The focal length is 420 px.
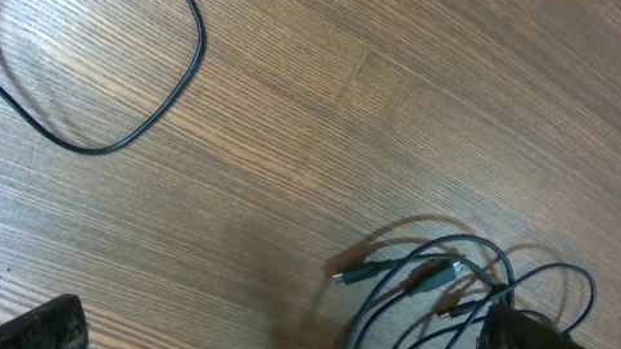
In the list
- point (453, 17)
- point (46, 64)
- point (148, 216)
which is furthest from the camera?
point (453, 17)

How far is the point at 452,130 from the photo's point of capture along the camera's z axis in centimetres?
28.3

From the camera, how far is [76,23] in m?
0.213

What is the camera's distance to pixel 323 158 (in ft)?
0.866

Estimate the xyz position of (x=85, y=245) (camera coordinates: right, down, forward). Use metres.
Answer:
(-0.133, 0.042, 0.237)

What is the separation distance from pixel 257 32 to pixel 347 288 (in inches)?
6.94

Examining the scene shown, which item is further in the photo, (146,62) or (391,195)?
(391,195)

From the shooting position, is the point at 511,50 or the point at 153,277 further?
the point at 511,50

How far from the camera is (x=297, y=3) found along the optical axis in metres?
0.241

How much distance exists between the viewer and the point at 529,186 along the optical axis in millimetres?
309

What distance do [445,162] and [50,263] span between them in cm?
25.6

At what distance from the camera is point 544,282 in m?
0.332

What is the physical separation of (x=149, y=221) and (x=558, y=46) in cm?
29.3

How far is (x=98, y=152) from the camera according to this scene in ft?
0.747

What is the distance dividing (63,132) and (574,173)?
0.346m

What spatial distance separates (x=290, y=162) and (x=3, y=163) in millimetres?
161

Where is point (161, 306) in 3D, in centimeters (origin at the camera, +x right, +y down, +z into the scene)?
(-9.4, 8.3, 25.7)

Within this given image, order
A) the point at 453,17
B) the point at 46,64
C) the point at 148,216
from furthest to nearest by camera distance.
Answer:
1. the point at 453,17
2. the point at 148,216
3. the point at 46,64

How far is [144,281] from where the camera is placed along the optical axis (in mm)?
251

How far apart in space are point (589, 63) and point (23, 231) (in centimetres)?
38.3

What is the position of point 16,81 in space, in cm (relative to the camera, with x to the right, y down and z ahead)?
(-15.6, -4.9, 21.1)

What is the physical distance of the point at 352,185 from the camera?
273 mm

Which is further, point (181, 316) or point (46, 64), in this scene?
point (181, 316)
